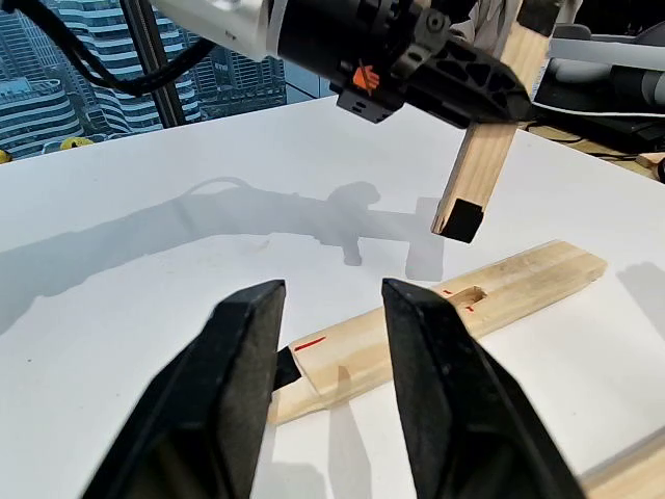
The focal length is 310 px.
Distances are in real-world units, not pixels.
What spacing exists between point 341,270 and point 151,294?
13.4 cm

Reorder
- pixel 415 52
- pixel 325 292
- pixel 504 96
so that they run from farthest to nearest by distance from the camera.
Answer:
pixel 325 292 > pixel 504 96 > pixel 415 52

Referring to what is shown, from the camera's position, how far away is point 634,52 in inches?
16.15

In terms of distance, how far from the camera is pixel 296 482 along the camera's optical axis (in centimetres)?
13.9

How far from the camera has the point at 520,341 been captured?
0.625ft

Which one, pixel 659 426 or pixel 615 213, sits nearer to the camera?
pixel 659 426

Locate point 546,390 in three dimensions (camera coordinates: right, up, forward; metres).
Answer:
(0.113, -0.065, 0.168)

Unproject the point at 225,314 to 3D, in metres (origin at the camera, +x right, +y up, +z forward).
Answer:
(-0.024, -0.011, 0.072)

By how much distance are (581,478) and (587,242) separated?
0.628 feet

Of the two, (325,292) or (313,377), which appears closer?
(313,377)

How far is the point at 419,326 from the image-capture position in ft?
0.230

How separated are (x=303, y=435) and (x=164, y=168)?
1.070ft

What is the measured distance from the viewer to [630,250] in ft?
0.821

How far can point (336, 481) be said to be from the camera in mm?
139

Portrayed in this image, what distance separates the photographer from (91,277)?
0.231m

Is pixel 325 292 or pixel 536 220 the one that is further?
pixel 536 220

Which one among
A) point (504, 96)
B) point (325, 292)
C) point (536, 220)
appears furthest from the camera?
point (536, 220)

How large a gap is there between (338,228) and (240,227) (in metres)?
0.085

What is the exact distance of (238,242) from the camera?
259 millimetres

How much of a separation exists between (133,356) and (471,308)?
0.663 ft

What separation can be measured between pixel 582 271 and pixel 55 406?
32.0 centimetres

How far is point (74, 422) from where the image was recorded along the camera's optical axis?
0.157 m

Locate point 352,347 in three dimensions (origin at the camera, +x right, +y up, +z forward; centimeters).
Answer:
(1.1, -4.3, 17.1)
